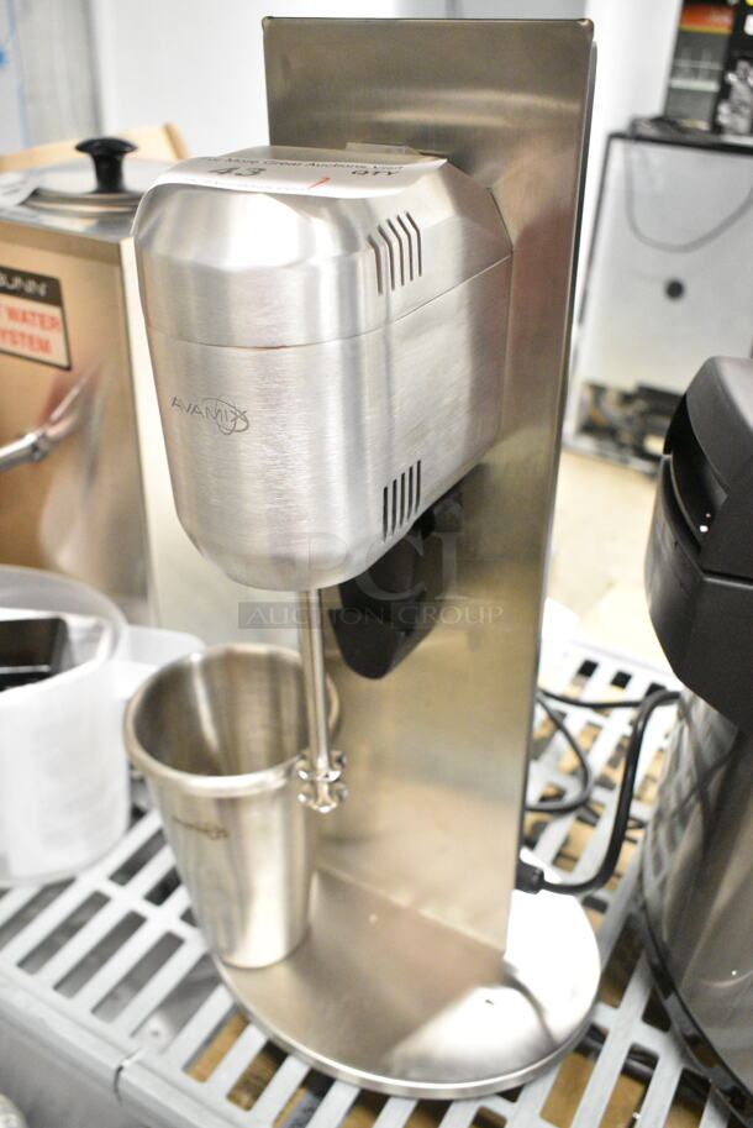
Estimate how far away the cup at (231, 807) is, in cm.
56.1
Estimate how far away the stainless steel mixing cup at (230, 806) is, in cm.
56.1
